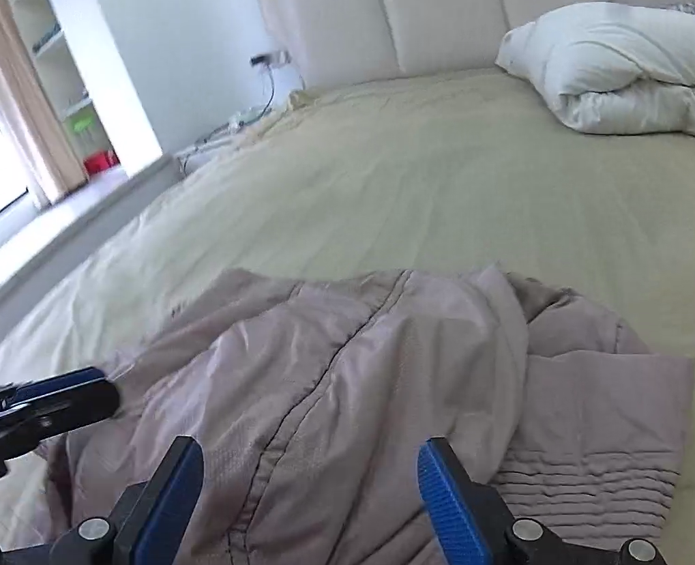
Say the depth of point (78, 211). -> Its depth is about 143.7 cm.
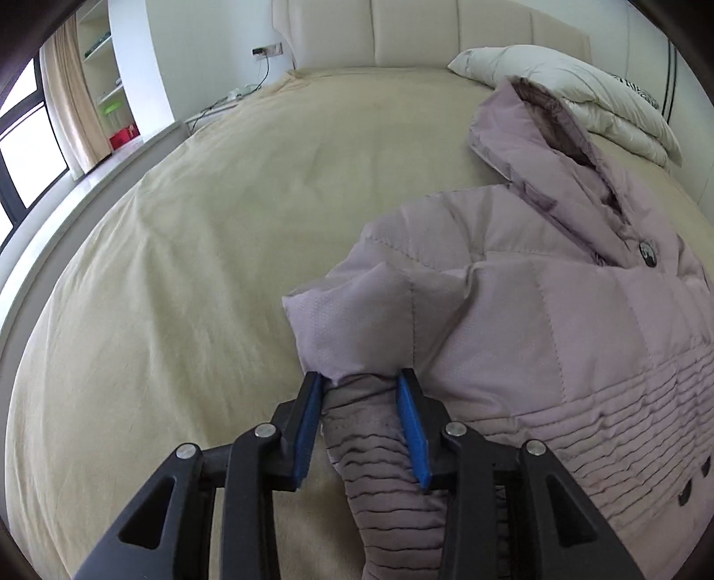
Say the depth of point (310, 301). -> Its depth is about 11.5 cm.
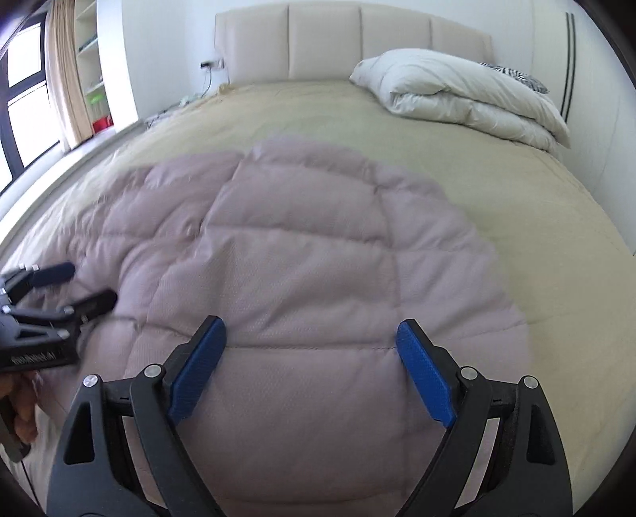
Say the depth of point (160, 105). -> Its depth is about 135.6 cm.
